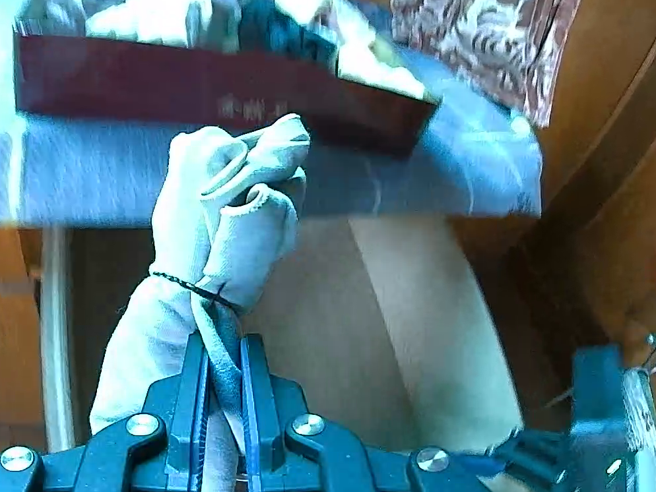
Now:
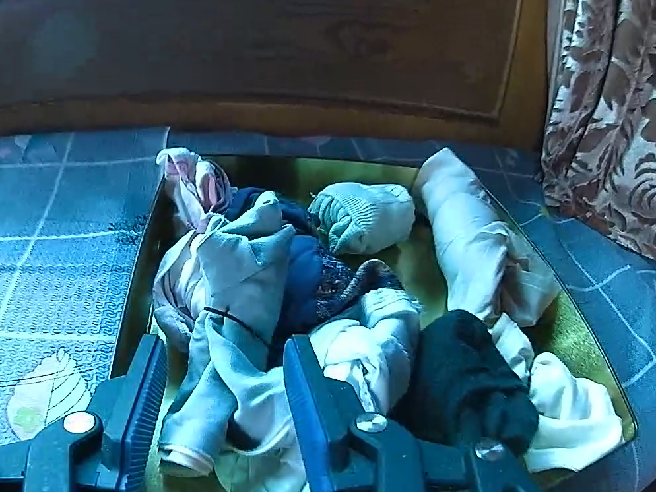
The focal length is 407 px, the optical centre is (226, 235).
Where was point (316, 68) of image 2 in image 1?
out of view
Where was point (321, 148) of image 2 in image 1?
out of view
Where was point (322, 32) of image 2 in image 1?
out of view
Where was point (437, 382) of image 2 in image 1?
[254, 14]
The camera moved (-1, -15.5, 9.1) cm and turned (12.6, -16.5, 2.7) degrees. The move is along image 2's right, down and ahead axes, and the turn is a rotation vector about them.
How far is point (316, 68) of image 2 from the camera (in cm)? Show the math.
In image 1: out of view, so can't triangulate
Depth by eye ≈ 42.8 cm
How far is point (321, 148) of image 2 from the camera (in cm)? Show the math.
In image 1: out of view, so can't triangulate
Depth by eye ≈ 43.1 cm
